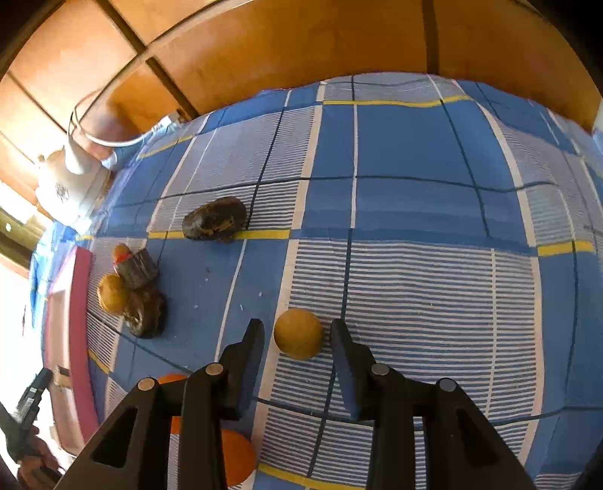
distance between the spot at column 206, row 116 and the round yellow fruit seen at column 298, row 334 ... 33.6 cm
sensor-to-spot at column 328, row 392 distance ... 11.2 cm
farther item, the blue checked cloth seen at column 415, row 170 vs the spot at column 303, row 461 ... the blue checked cloth seen at column 415, row 170
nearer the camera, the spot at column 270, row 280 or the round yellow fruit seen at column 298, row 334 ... the round yellow fruit seen at column 298, row 334
